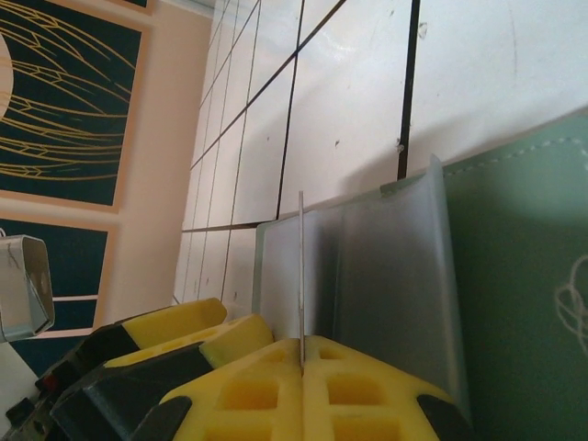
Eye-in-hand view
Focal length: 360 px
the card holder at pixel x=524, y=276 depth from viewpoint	7.0 cm
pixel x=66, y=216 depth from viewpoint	56.8 cm
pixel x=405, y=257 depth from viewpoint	8.8 cm
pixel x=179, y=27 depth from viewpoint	64.4 cm
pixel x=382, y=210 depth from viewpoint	10.1 cm
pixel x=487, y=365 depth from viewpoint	7.5 cm
